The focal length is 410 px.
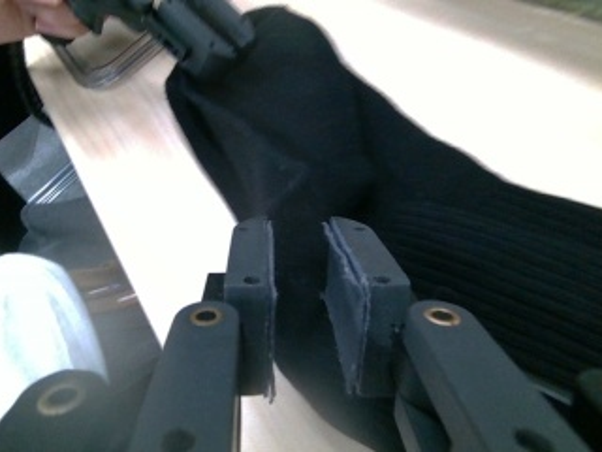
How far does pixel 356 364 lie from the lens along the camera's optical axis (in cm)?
7.9

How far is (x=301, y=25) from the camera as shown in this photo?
20.7cm

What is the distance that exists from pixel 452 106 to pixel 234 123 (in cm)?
9.0

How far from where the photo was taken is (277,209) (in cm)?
14.9

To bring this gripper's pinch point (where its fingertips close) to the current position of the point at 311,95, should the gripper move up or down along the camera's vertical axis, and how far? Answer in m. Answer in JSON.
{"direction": "up", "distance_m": 0.063}

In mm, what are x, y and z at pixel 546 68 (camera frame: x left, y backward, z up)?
(-89, -158, 58)

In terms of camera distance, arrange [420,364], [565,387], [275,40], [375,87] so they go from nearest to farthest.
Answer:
[420,364]
[565,387]
[375,87]
[275,40]

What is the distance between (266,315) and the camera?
0.240 ft

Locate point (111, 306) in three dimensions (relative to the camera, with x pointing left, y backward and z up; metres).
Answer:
(0.116, -0.240, -0.049)

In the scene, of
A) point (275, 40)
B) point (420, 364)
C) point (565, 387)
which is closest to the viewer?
point (420, 364)

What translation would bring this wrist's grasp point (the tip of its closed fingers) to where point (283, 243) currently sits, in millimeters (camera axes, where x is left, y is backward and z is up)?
(4, -24, 0)

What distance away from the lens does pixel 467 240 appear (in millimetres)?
113

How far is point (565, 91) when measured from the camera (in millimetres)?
151

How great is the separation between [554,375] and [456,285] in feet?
0.089

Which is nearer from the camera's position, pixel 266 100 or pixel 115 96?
pixel 266 100

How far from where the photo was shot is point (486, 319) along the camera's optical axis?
0.333 feet

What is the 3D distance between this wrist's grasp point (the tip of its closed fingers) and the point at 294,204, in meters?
0.036

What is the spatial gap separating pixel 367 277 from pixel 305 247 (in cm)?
5.8

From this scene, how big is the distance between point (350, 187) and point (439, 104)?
0.054 metres

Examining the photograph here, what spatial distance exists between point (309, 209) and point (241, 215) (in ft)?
0.117

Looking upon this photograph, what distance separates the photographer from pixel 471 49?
0.173 m

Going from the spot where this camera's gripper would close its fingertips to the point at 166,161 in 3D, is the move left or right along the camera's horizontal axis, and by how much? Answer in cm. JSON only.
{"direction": "left", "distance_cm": 6.6}

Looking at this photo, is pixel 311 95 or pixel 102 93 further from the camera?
pixel 102 93

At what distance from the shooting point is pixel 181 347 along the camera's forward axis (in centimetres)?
5.9

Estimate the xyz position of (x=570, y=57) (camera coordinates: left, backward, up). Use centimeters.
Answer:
(-9.7, -15.7, 6.1)

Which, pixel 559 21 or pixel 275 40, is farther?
pixel 275 40

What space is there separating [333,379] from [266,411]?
36 mm
